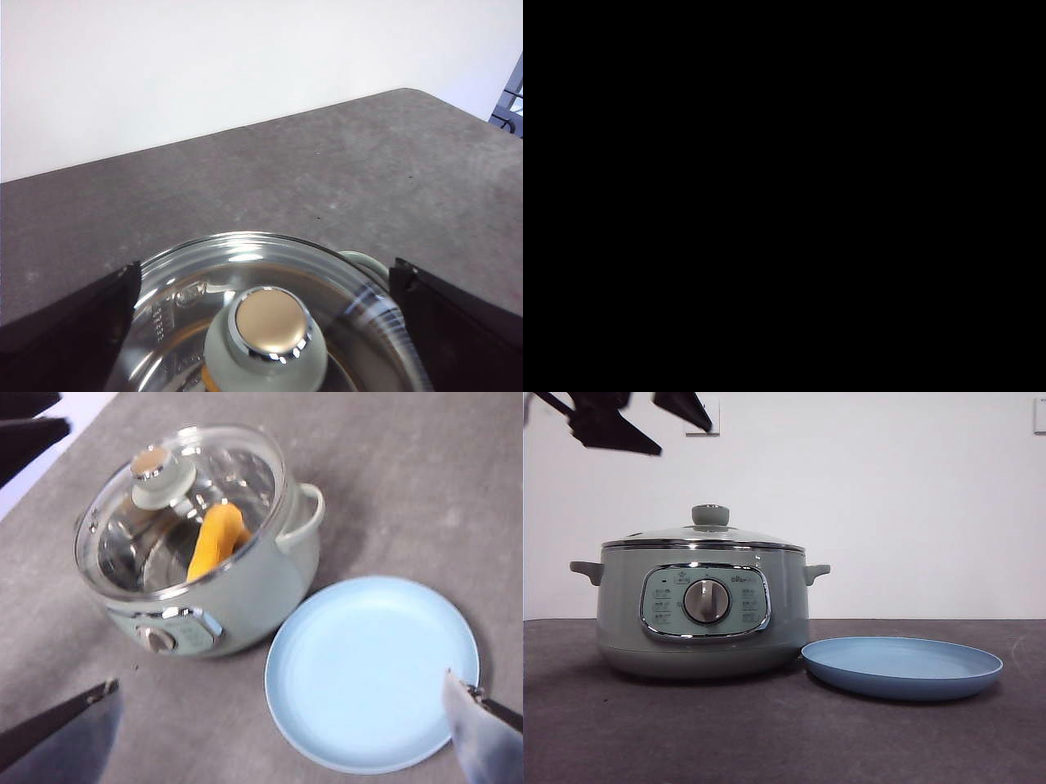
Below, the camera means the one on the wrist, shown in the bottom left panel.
Lateral shift needed to align the end effector with the lid located at <239, 469>? 5 cm to the left
For alignment with the steamer located at <249, 593>, is a left correction of the hand required? yep
Distance of the yellow-orange corn located at <215, 540> from the gripper fingertips? 39 cm
How big a vertical shift, in the gripper's frame, aims the gripper at the lid located at <239, 469>? 2 cm up
how far is the steamer located at <249, 593> in front of gripper along the direction its pointing 30 cm
Looking down the gripper's axis, how far ahead of the tips is the lid located at <239, 469>? 44 cm
